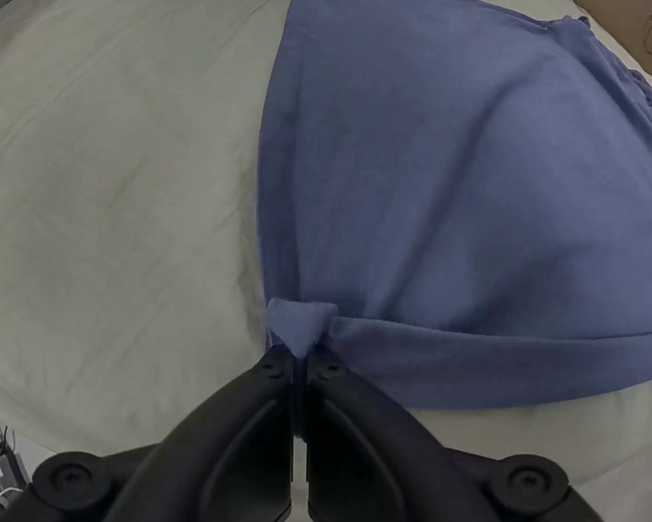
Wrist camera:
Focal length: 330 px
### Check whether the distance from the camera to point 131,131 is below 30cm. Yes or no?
Yes

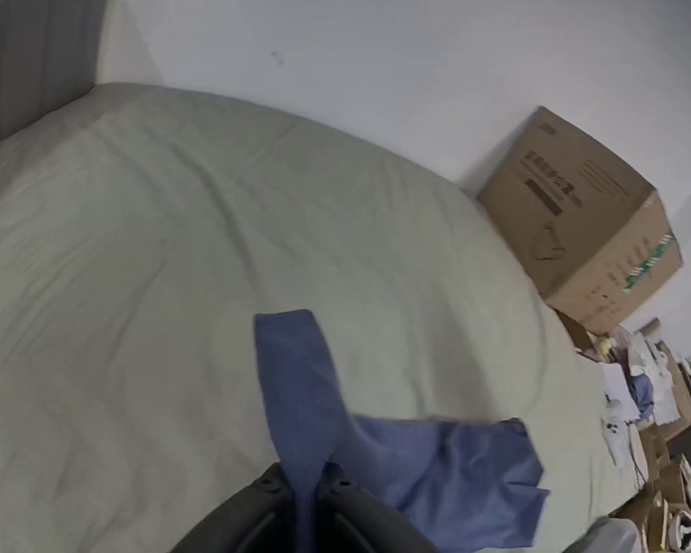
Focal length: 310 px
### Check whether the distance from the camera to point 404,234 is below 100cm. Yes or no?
Yes

